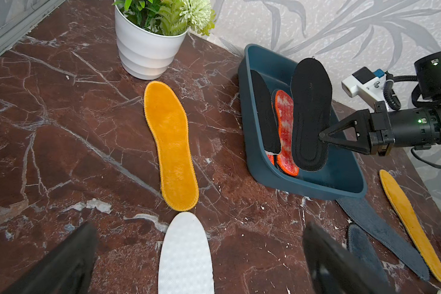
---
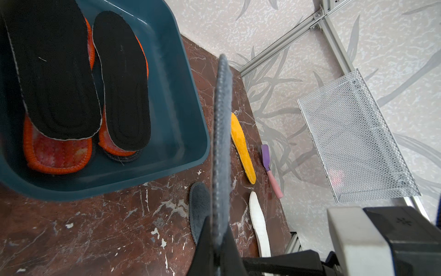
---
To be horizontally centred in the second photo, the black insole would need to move right.
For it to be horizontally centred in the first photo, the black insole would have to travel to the left.
